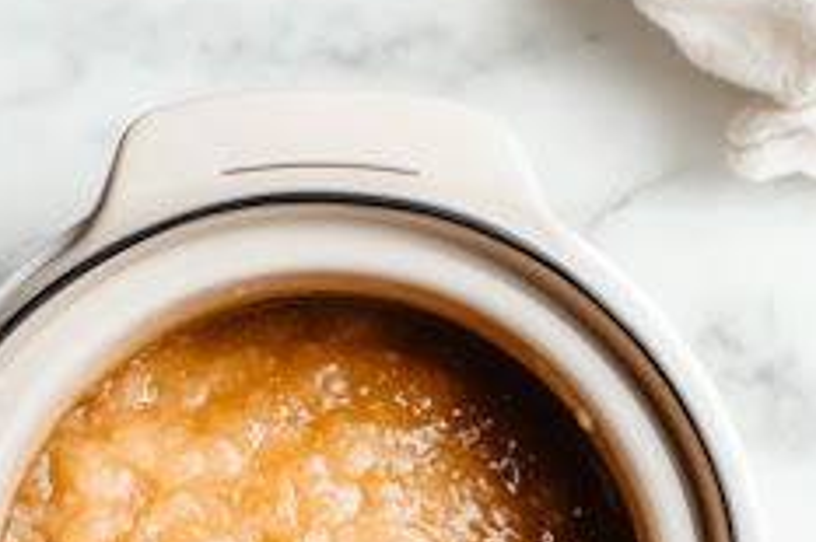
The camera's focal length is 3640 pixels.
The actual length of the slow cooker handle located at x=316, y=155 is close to 13cm.
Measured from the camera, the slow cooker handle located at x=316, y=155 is 114cm away.
